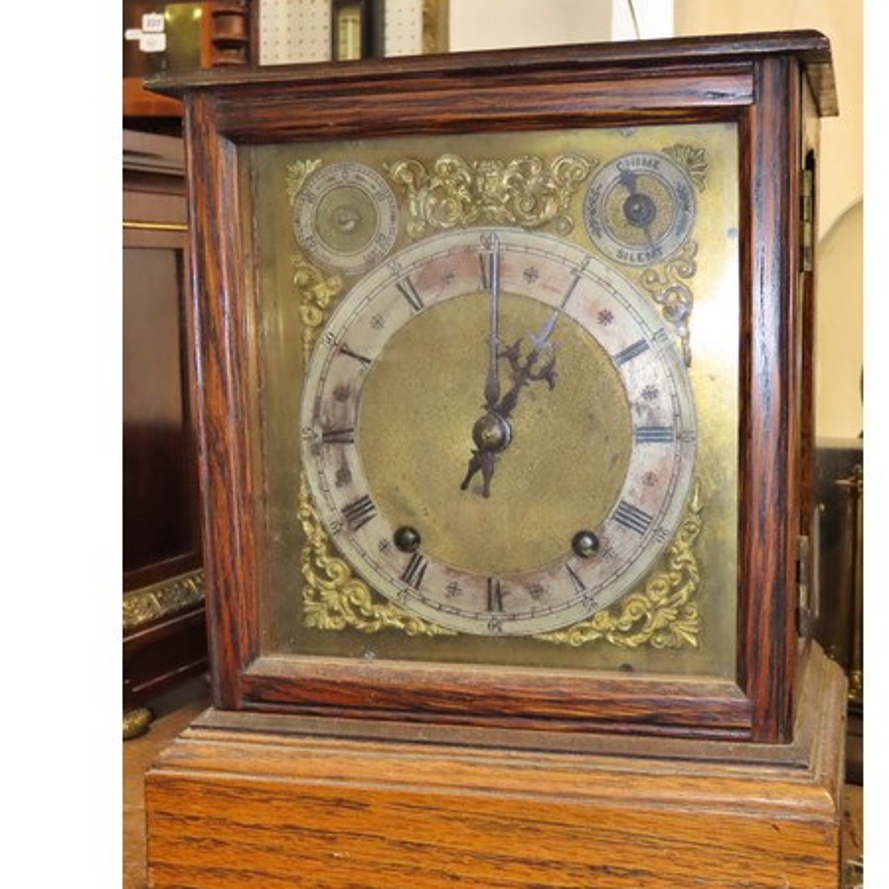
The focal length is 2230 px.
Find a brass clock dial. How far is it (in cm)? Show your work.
Pixel: (498, 431)
Edge pixels: (423, 242), (573, 621)
Apparent size = √((573 - 423)² + (621 - 242)²) = 408 px
True size ≈ 16.0 cm
Depth = focal length · true size / apparent size = 2230 · 16.0 / 408 = 87.5 cm
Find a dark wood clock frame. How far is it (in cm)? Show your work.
Pixel: (771, 354)
Edge pixels: (510, 722), (540, 52)
Apparent size = √((540 - 510)² + (722 - 52)²) = 671 px
True size ≈ 25.6 cm
Depth = focal length · true size / apparent size = 2230 · 25.6 / 671 = 85.1 cm
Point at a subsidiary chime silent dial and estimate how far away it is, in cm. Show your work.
Pixel: (639, 208)
Edge pixels: (611, 257), (668, 159)
Apparent size = √((668 - 611)² + (257 - 159)²) = 113 px
True size ≈ 4.4 cm
Depth = focal length · true size / apparent size = 2230 · 4.4 / 113 = 86.8 cm
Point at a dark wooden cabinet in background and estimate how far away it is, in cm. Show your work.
Pixel: (159, 427)
Edge pixels: (153, 137), (159, 688)
Apparent size = √((159 - 153)² + (688 - 137)²) = 551 px
True size ≈ 28.2 cm
Depth = focal length · true size / apparent size = 2230 · 28.2 / 551 = 114.1 cm
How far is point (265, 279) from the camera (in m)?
0.892
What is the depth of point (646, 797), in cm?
82.7
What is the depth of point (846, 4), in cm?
134.2
